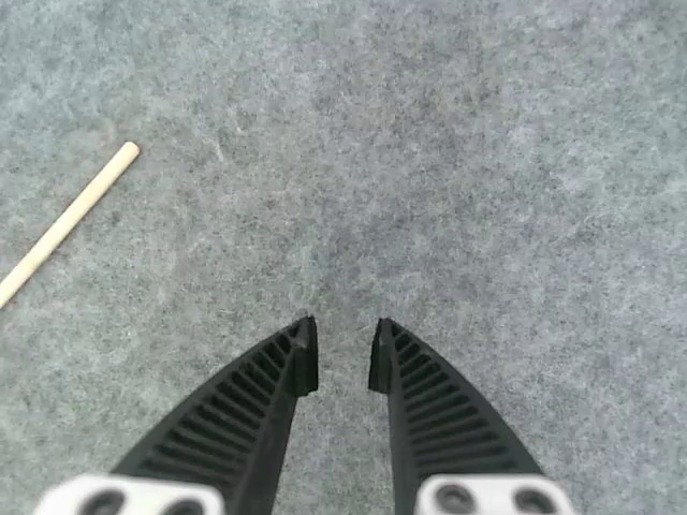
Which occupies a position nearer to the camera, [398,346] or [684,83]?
[398,346]

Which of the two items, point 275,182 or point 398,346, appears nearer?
point 398,346

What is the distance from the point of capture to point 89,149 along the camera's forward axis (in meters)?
0.179

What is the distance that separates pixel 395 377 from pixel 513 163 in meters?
0.095

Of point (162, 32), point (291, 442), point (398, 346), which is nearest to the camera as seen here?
point (398, 346)

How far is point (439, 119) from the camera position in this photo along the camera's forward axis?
6.76 inches

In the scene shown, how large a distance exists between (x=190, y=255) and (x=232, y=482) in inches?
4.01

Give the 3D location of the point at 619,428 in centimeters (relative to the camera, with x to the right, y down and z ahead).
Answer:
(8.7, 5.5, 15.2)

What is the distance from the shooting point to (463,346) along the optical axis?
0.520 ft

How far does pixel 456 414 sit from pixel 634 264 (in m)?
0.101

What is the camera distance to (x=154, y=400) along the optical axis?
162 mm

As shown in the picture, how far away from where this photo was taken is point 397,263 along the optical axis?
0.538ft

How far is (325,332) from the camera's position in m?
0.162

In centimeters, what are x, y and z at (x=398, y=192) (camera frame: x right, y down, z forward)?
(2.1, -2.1, 16.8)

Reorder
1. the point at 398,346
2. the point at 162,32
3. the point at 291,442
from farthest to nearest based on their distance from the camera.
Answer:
the point at 162,32 > the point at 291,442 > the point at 398,346

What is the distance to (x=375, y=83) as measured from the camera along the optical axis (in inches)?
6.90

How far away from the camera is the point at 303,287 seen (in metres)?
0.165

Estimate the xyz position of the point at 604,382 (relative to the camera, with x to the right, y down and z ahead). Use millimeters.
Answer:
(84, 41, 154)

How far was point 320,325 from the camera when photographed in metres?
0.162

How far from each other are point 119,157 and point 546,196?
0.151 m

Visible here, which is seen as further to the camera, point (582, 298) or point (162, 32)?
point (162, 32)

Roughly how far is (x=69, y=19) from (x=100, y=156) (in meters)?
0.060
